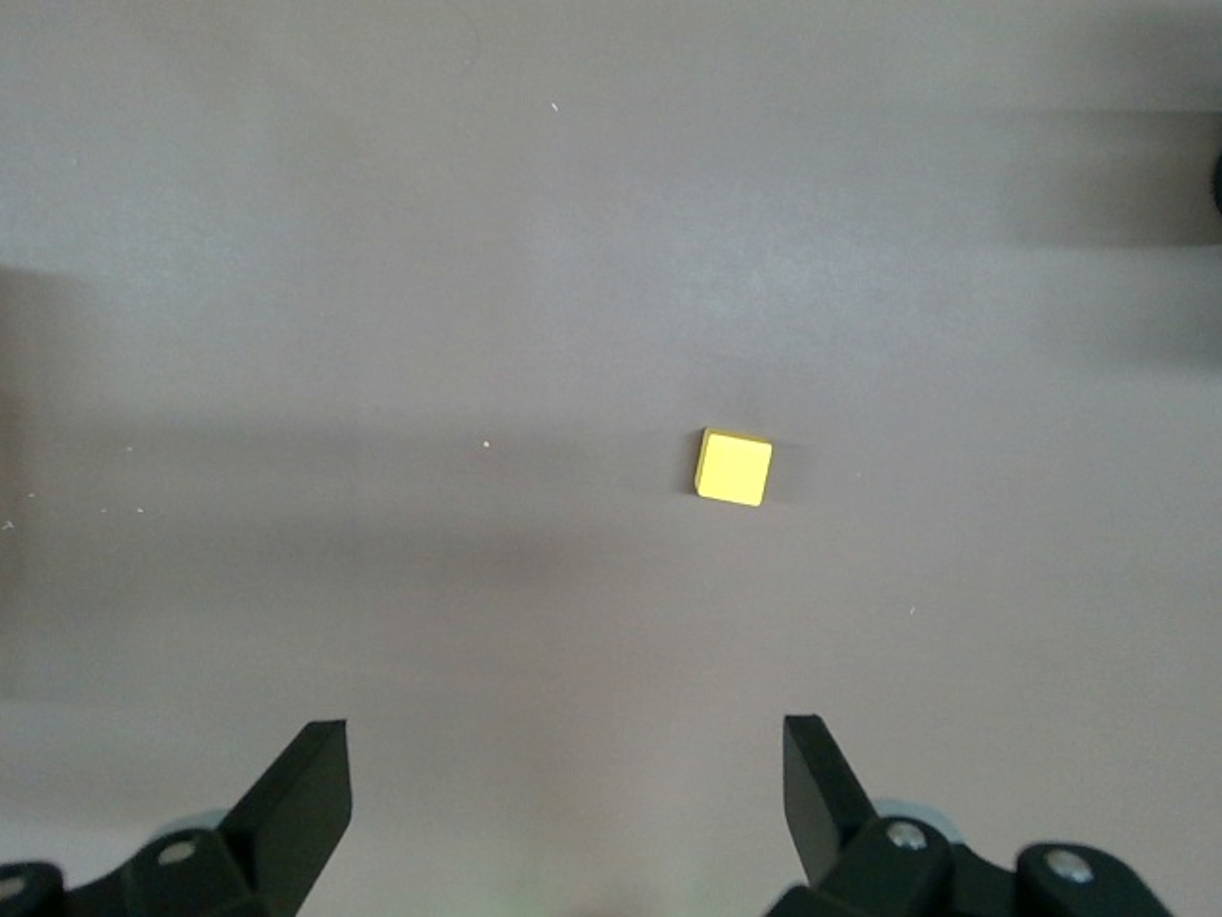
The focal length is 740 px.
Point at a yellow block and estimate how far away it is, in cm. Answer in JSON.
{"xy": [732, 472], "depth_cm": 57.4}
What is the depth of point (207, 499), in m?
0.641
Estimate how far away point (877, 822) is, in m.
0.108
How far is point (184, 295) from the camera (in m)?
0.613
